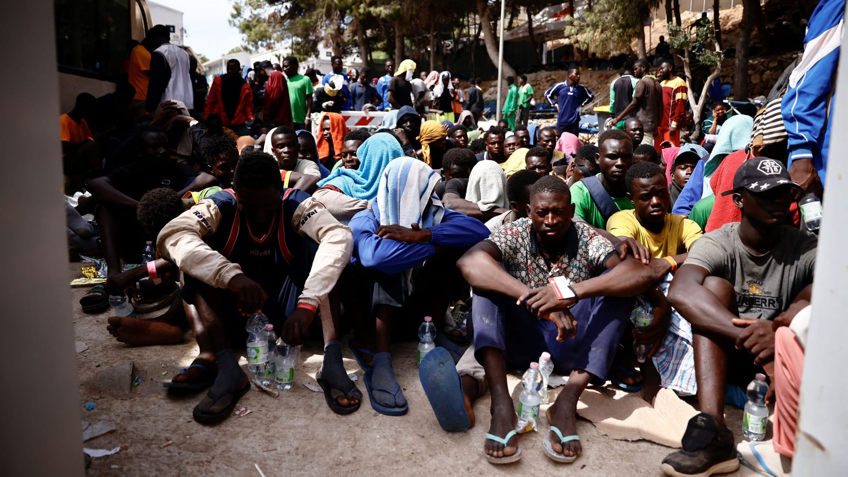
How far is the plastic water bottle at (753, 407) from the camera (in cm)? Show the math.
Opposite edges: (759, 373), (754, 441)
Actual size ≈ 34.6 cm
Size in the image = sqrt((759 - 754)^2 + (441 - 373)^2) = 68 px
Focal length ≈ 580 px
Depth = focal length * actual size / size in the image = 580 * 34.6 / 68 = 295.1 cm
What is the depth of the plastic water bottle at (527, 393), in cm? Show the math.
Opposite edges: (534, 362), (525, 432)
Actual size ≈ 36.5 cm
Size in the image = sqrt((534 - 525)^2 + (432 - 362)^2) = 71 px
Depth = focal length * actual size / size in the image = 580 * 36.5 / 71 = 298.2 cm
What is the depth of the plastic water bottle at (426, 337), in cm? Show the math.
Opposite edges: (429, 316), (418, 365)
Actual size ≈ 33.0 cm
Size in the image = sqrt((429 - 418)^2 + (365 - 316)^2) = 50 px
Depth = focal length * actual size / size in the image = 580 * 33.0 / 50 = 382.8 cm
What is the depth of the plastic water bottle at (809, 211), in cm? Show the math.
Opposite edges: (807, 193), (816, 234)
Actual size ≈ 22.8 cm
Size in the image = sqrt((816 - 807)^2 + (234 - 193)^2) = 42 px
Depth = focal length * actual size / size in the image = 580 * 22.8 / 42 = 314.9 cm
